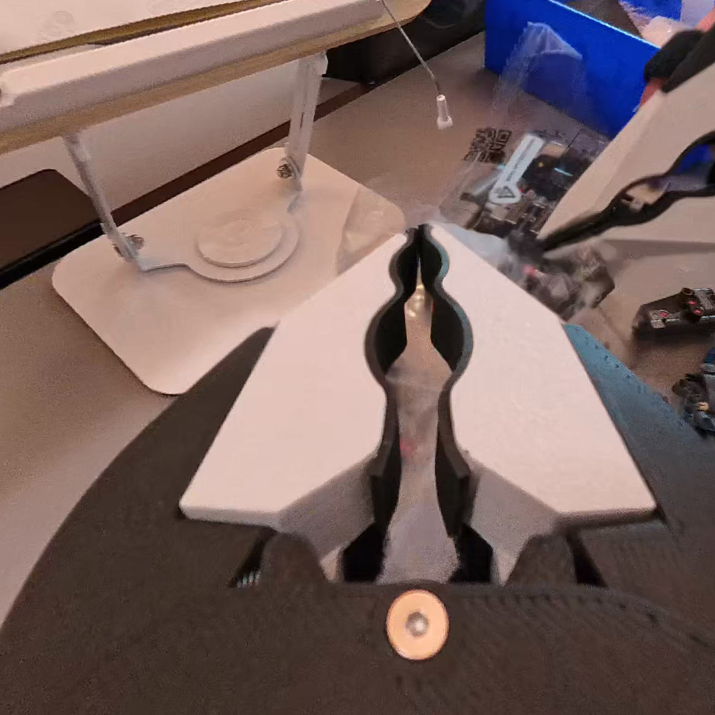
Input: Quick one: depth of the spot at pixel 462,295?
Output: It's 0.101 m away.
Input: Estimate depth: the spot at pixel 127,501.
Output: Estimated at 0.073 m.
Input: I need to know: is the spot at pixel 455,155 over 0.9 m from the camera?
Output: No.
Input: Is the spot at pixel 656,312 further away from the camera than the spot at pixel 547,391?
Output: Yes.
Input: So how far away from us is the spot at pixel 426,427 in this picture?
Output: It's 0.296 m away.
